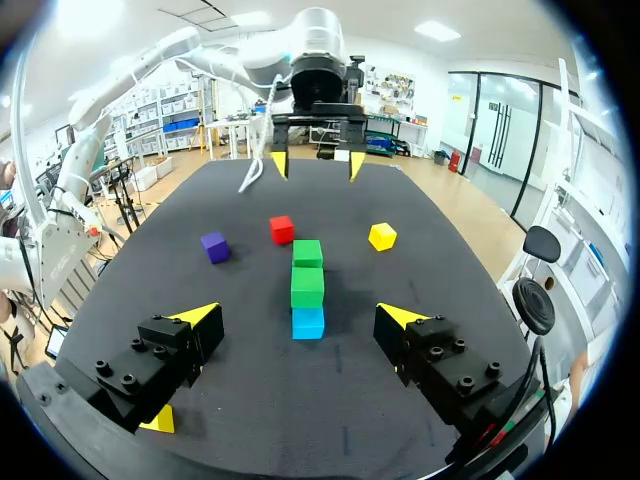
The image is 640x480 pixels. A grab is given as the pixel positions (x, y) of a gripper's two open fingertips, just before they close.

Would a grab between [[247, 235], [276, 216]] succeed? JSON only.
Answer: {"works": false, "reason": "misses"}

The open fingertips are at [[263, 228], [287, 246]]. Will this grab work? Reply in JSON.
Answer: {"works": true}

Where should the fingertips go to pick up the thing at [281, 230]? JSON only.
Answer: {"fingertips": [[265, 237], [296, 230]]}

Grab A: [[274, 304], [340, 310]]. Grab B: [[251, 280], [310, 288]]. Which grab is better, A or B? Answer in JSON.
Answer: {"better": "A", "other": "finger_hits_object"}

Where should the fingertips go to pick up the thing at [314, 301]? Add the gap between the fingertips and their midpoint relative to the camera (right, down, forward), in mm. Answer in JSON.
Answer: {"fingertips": [[280, 305], [332, 305]], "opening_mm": 52, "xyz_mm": [0, 73, 202]}

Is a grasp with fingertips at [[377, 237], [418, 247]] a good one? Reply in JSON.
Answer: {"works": false, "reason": "finger_hits_object"}

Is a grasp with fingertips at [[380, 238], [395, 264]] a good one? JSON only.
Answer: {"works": false, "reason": "finger_hits_object"}

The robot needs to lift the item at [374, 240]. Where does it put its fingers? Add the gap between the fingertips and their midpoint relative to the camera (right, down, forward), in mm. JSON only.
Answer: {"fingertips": [[361, 243], [399, 238]], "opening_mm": 73, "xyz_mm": [121, 13, 328]}

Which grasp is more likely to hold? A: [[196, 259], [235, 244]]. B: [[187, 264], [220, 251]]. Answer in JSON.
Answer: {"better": "A", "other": "finger_hits_object"}

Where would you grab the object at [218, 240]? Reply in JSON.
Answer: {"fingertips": [[199, 258], [232, 244]]}

